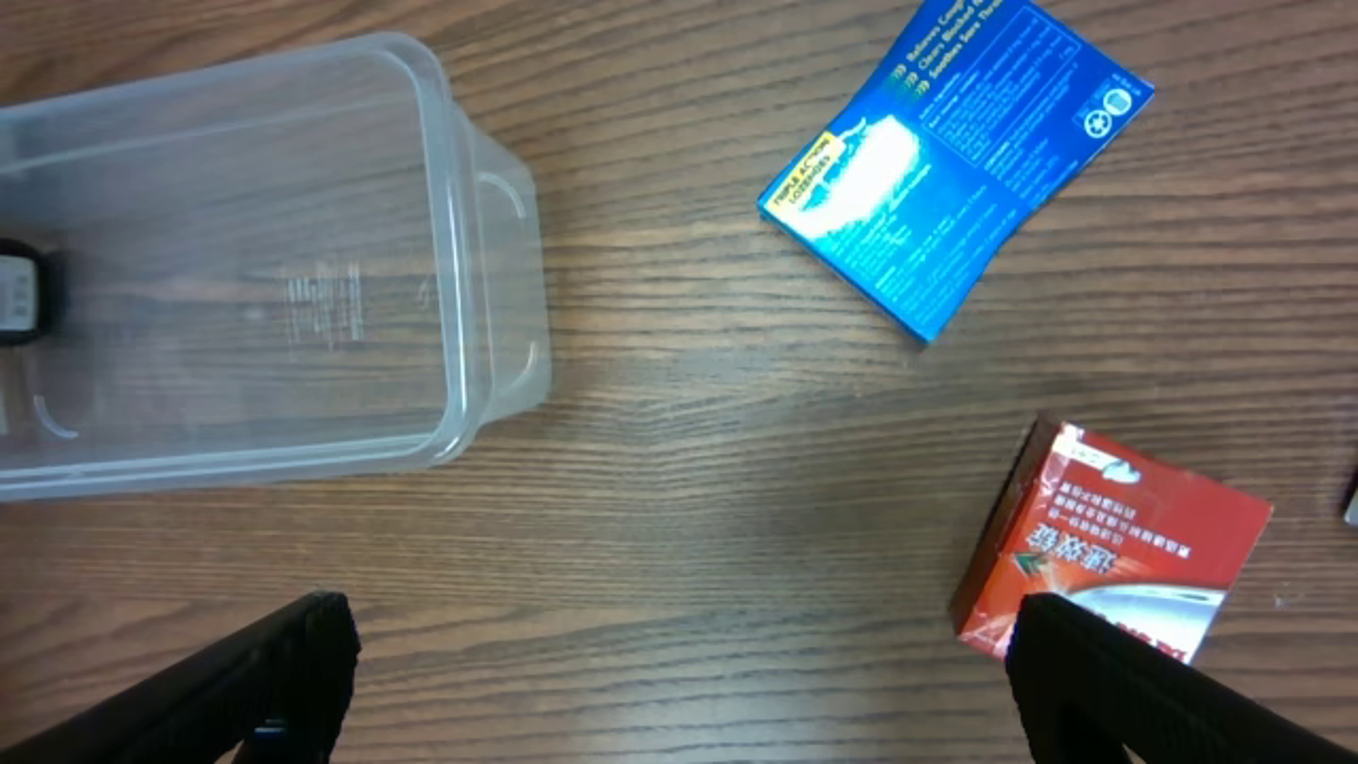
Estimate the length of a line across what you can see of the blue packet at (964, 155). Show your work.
Real span ≈ 7.3 cm
Endpoints: (870, 76), (1032, 213)
Span in the image = √((1032 − 870)² + (213 − 76)²) = 212 px
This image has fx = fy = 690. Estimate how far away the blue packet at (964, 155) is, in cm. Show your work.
Distance = focal length × real span / span in the image = 690 × 7.3 / 212 = 23.8 cm
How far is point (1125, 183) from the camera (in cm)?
25.5
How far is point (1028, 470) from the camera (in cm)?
24.8
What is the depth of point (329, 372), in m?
0.33
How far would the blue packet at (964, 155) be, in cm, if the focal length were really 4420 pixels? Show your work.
Distance = focal length × real span / span in the image = 4420 × 7.3 / 212 = 152.2 cm
